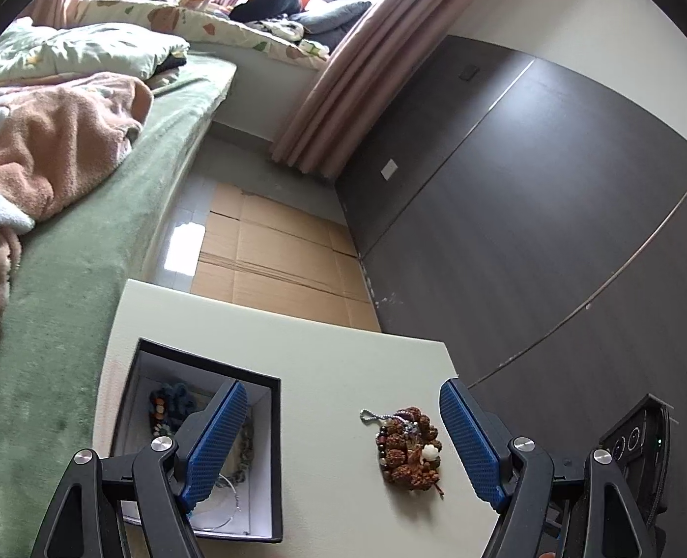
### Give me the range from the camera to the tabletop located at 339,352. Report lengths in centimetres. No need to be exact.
33

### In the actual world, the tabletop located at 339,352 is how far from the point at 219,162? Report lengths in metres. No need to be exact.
1.31

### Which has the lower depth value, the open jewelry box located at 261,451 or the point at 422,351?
open jewelry box located at 261,451

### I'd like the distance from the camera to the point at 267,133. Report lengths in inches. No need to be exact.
59

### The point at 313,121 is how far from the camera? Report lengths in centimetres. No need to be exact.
136

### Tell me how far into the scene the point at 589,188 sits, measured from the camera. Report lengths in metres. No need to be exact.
0.56

